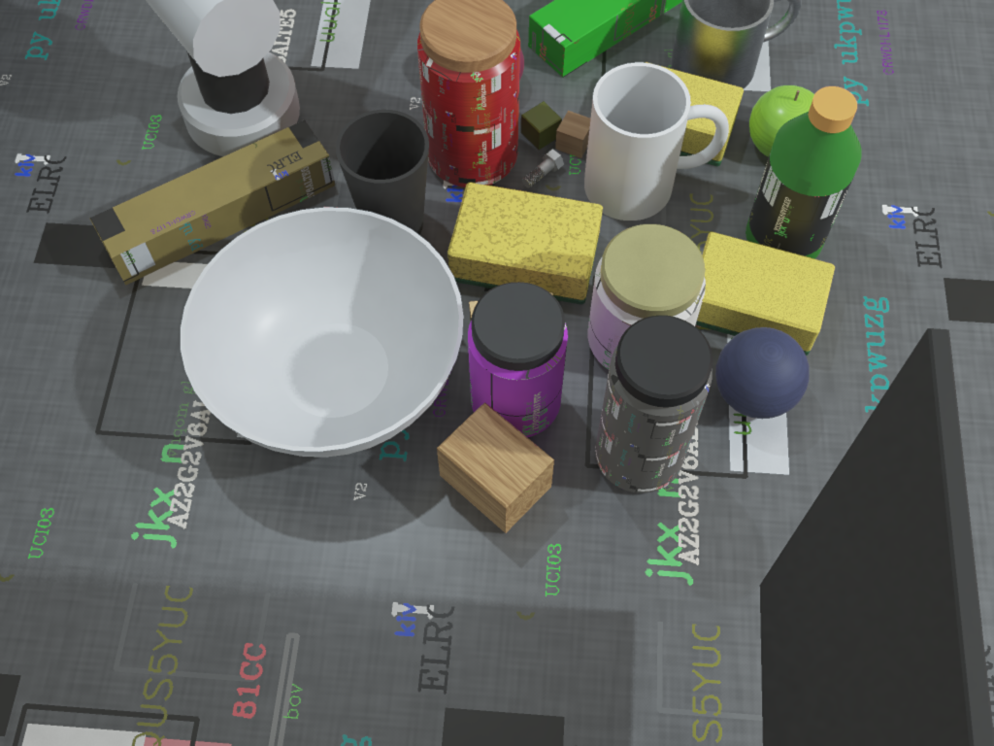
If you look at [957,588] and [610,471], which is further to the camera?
[610,471]

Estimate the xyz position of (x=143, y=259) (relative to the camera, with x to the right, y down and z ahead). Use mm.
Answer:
(-273, -87, 883)

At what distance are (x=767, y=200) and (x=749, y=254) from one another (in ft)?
0.136

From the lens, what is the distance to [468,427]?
783 millimetres

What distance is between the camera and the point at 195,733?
0.737 meters

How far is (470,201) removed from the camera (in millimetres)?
886

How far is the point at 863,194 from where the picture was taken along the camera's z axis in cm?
93.6

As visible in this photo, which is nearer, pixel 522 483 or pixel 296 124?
pixel 522 483

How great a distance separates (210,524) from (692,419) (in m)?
0.343

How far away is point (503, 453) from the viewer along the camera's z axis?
0.774m

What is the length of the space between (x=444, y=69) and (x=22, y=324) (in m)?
0.377

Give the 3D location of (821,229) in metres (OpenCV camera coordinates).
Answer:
(0.244, -0.108, 0.863)

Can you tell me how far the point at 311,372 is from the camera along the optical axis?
0.856 metres

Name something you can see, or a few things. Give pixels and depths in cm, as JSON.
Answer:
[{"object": "cube", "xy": [573, 134], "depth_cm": 93.6}]

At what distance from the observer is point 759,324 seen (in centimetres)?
84.9

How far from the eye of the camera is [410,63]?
100.4 centimetres

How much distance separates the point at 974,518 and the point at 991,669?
10.6 centimetres

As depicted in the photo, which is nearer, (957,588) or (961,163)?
(957,588)
